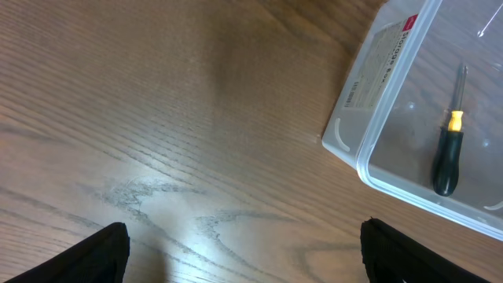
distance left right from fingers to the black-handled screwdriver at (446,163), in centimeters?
right 22.3 centimeters
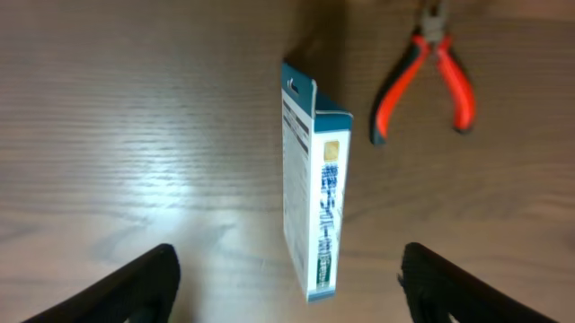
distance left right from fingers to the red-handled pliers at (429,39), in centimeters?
right 9.8 centimeters
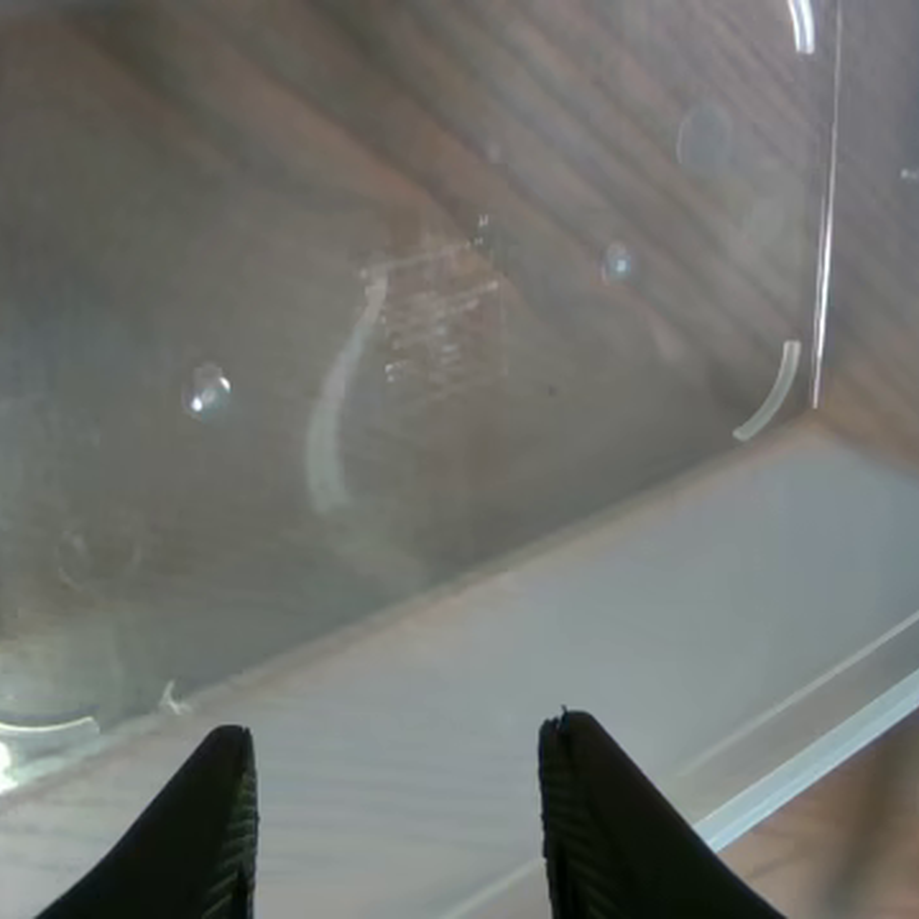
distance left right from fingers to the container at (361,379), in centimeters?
left 1.8 centimeters
